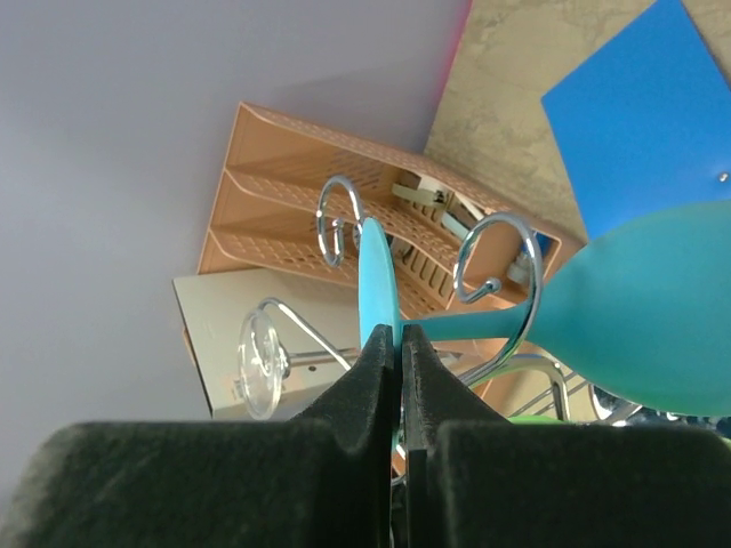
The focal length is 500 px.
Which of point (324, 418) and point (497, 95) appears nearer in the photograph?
point (324, 418)

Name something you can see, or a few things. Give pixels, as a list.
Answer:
- teal wine glass (709, 308)

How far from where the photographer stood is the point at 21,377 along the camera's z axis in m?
0.63

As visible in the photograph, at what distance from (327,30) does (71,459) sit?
681 mm

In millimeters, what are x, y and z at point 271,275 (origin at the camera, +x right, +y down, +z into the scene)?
(-125, 3, 682)

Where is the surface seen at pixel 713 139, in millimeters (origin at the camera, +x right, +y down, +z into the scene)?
(294, -114, 395)

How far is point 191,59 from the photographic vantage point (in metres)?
0.58

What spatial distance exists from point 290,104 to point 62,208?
0.29 metres

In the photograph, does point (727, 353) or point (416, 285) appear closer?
point (727, 353)

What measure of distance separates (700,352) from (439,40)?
67.3 centimetres

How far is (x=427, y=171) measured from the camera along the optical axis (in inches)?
23.66

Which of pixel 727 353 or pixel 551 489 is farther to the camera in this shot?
pixel 727 353

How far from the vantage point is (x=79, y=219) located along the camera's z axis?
0.59 m

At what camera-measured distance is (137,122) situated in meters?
0.58

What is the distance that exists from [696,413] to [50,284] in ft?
2.15

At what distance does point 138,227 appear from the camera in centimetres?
62.4

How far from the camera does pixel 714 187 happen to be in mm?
389

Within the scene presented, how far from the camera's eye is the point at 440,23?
2.300ft
